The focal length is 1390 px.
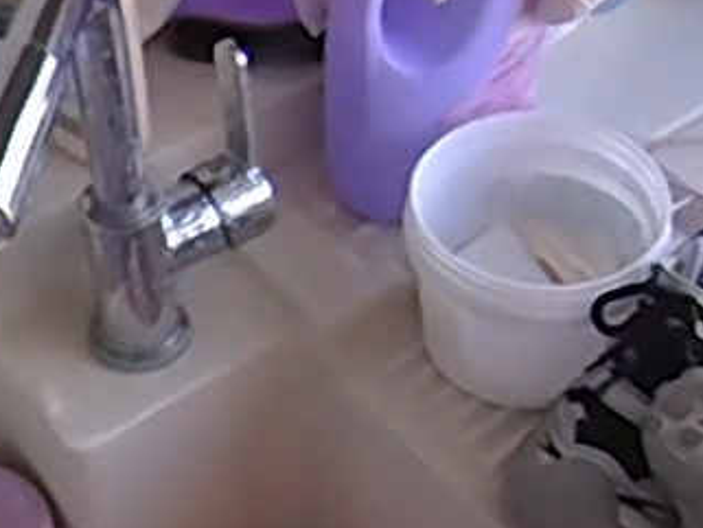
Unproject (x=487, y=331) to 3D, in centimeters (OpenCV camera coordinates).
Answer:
(6.4, 3.2, 64.9)

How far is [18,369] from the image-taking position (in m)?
0.699

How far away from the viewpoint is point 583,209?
0.740 meters

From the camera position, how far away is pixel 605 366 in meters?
0.638

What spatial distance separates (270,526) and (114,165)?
0.267 meters

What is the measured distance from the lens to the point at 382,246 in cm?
76.1

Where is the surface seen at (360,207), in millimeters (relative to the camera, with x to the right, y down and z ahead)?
(5, -31, 761)

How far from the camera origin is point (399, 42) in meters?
0.683

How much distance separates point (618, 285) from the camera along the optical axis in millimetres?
624

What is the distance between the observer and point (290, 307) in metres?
0.726

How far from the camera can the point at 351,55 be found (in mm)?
701

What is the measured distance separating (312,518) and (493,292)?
0.224 metres

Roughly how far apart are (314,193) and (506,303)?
18.1cm

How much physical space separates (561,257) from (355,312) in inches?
4.76

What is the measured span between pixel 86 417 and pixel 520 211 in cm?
26.0

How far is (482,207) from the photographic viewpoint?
0.767 m

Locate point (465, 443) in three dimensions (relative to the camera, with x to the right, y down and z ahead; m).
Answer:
(0.057, 0.089, 0.690)

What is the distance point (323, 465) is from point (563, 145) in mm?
218
